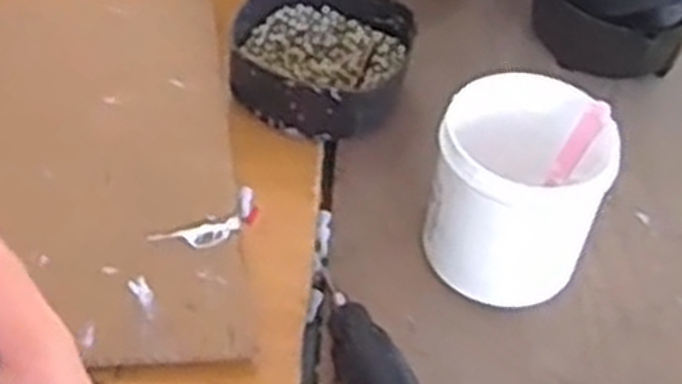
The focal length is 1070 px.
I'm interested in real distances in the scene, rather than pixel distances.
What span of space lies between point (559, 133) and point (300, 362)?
0.200 meters

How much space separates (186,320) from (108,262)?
6.4 centimetres

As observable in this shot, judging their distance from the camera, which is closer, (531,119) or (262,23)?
(531,119)

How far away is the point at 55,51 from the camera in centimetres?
74.5

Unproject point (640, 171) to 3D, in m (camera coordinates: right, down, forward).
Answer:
(0.205, -0.014, 0.751)

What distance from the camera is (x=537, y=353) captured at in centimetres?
63.0

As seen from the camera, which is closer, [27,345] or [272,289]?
[27,345]

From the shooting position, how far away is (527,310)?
654 mm

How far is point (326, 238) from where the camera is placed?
0.678m

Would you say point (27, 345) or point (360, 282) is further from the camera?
point (360, 282)

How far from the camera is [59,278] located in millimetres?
607

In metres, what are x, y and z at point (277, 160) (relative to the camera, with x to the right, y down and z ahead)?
(-0.042, -0.021, 0.706)

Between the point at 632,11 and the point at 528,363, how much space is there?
0.869ft

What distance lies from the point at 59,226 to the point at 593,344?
32.3 cm

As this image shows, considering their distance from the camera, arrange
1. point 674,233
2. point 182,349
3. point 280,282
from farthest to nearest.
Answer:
point 674,233 > point 280,282 > point 182,349

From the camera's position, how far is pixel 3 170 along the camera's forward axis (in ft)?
2.150

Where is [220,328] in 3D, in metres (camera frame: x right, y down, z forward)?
(-0.067, 0.076, 0.593)

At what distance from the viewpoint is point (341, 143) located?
0.733 metres

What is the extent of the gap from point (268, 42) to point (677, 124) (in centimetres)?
29.7

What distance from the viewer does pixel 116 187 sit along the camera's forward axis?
2.176ft

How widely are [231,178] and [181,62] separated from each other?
118 millimetres

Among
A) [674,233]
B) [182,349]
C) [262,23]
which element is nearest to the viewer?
[182,349]

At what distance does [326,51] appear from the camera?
0.771 m
